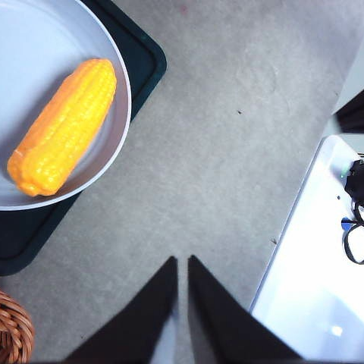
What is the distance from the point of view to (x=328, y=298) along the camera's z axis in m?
0.443

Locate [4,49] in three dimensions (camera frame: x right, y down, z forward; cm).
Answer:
(-15.4, -11.5, 30.1)

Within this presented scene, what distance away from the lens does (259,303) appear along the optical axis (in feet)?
1.292

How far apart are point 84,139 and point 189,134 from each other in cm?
13.4

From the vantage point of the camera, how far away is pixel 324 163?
1.561ft

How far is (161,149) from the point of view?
14.36 inches

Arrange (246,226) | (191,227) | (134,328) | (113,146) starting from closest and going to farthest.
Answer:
1. (134,328)
2. (113,146)
3. (191,227)
4. (246,226)

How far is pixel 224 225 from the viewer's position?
38.9 centimetres

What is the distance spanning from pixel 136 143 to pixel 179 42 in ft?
0.441

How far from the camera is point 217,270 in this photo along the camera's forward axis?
0.377 metres

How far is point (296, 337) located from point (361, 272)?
0.465 feet

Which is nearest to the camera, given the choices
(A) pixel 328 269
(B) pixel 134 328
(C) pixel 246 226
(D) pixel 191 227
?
(B) pixel 134 328

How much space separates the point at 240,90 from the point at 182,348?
301 mm

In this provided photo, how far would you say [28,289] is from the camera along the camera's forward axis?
11.39 inches

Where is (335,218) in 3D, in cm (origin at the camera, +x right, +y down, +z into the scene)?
(20.8, 5.0, 46.8)

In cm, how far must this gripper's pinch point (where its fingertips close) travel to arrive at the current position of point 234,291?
28.2

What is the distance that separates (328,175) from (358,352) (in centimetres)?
23.8

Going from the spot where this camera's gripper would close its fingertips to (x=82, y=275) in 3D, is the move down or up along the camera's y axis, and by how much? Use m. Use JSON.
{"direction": "down", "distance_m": 0.054}

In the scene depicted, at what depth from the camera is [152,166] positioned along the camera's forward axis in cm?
35.6

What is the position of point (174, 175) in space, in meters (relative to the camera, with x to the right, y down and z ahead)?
(-0.009, -0.007, 0.367)

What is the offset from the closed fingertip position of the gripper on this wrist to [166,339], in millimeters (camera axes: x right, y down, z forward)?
(-5, 13, -29)

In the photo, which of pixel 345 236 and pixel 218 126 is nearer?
pixel 218 126

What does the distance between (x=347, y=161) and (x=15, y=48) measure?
438mm

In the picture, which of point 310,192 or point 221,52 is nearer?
point 221,52

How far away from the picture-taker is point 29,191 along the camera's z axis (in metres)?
0.264

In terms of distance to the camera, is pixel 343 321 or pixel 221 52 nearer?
pixel 221 52

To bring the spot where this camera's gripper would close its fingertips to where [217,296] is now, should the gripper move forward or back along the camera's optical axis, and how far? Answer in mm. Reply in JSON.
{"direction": "back", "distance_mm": 33}
